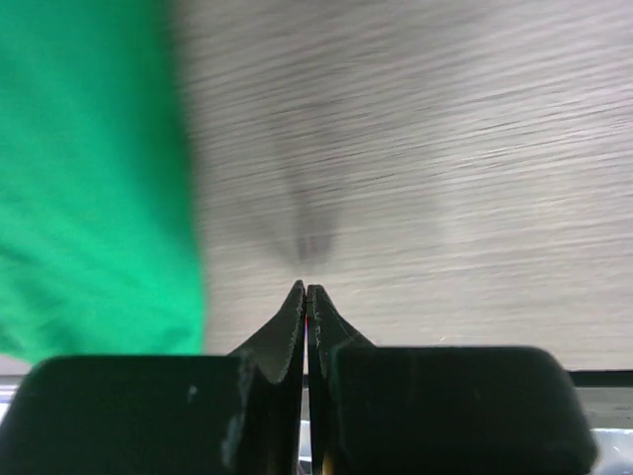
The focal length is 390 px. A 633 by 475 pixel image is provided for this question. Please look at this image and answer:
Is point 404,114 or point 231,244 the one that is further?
point 231,244

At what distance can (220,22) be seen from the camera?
75 mm

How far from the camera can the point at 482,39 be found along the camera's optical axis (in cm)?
7.3

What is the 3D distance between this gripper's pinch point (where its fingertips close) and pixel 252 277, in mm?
26

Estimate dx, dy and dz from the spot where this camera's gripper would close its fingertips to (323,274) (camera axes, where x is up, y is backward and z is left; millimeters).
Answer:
(4, -5, -6)

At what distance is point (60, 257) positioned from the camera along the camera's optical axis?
0.514ft

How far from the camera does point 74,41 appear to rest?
80 mm

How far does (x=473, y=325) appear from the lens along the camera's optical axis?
0.18 metres

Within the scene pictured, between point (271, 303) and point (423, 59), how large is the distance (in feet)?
0.43

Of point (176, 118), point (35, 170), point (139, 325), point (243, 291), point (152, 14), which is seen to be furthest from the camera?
point (139, 325)

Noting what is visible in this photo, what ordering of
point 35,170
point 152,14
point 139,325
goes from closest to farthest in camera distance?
point 152,14
point 35,170
point 139,325

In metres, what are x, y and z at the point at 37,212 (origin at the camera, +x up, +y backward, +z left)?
(0.010, -0.134, 0.098)

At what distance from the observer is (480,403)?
3.1 cm

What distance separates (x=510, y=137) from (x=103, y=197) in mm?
120

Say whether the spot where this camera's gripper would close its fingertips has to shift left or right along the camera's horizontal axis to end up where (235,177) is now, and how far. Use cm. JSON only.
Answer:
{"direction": "left", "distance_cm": 2.0}

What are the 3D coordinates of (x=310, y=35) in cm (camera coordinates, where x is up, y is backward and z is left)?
(4.0, -7.6, 0.1)

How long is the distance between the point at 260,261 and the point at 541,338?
0.469 ft

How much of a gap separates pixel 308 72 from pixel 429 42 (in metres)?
0.03

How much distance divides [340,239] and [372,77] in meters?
0.06

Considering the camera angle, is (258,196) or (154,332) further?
(154,332)

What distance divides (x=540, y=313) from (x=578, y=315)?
0.61 inches

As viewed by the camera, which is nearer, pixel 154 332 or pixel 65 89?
pixel 65 89

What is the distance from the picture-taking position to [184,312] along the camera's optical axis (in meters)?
0.20

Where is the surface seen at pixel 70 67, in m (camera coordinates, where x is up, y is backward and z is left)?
(0.038, -0.086, 0.055)

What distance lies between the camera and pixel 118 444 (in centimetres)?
2.9

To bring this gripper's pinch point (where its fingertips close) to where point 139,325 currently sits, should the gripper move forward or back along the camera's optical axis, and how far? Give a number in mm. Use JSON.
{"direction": "forward", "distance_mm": 61}

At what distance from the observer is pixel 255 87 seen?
0.09 meters
